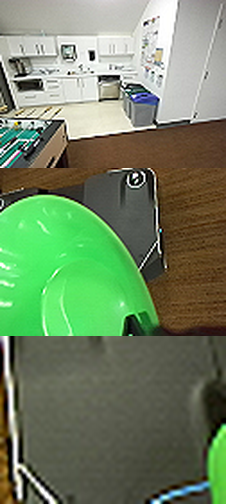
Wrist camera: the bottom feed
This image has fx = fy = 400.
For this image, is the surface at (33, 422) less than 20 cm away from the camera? No
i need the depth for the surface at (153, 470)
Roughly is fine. The surface at (153, 470) sits about 41 cm away.
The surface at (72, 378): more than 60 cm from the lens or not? No
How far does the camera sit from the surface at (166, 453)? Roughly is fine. Roughly 42 cm.
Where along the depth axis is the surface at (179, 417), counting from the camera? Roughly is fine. 42 cm.
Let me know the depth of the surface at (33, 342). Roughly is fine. Depth: 43 cm.
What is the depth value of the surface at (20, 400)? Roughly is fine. Approximately 42 cm.
